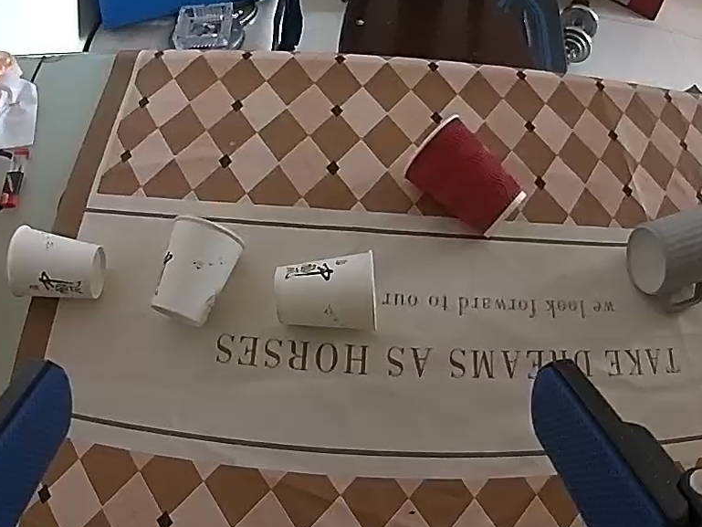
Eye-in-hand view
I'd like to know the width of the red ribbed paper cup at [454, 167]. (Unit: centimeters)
7.4cm
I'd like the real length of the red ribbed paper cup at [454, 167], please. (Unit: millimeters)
112mm
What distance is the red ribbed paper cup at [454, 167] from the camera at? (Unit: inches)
21.4in
